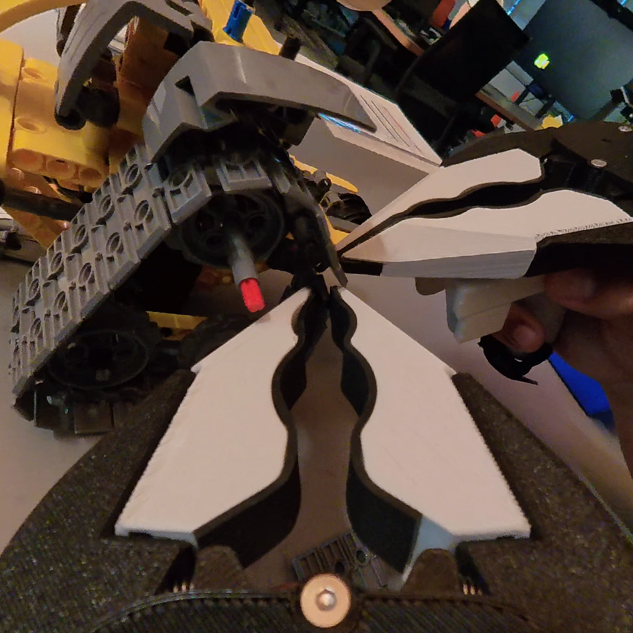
Which of pixel <323, 355> and the red-tipped axle @ <251, 294> is at the front, depth-wise?
[A] pixel <323, 355> [B] the red-tipped axle @ <251, 294>
B
Let me know how far beyond pixel <226, 447> pixel <216, 126> sits along the viewing direction.
[A] 2.3 centimetres [B] 1.3 centimetres
A
Guess how far pixel <550, 515> is from the lens.
[A] 3.1 centimetres [B] 12.9 centimetres [C] 6.3 centimetres [D] 26.4 centimetres
C
what depth is pixel <57, 282> at
[A] 1.2 centimetres [B] 2.7 centimetres [C] 5.9 centimetres [D] 12.8 centimetres
D
Say which is nearer to the lens: pixel <8, 260> or pixel <210, 65>.
[A] pixel <210, 65> [B] pixel <8, 260>
A
How far apart are pixel <57, 282> and pixel <210, 65> in real space, point to point?
[A] 7.7 centimetres [B] 15.3 centimetres
A
Distance of the red-tipped axle @ <251, 294> relative to pixel <216, 126>?
[A] 7.3 centimetres [B] 4.0 centimetres [C] 2.2 centimetres [D] 1.2 centimetres
B
Kindly provide the distance between pixel <8, 260> and pixel <226, 447>.
[A] 15.8 centimetres [B] 7.5 centimetres [C] 33.3 centimetres [D] 70.2 centimetres
A
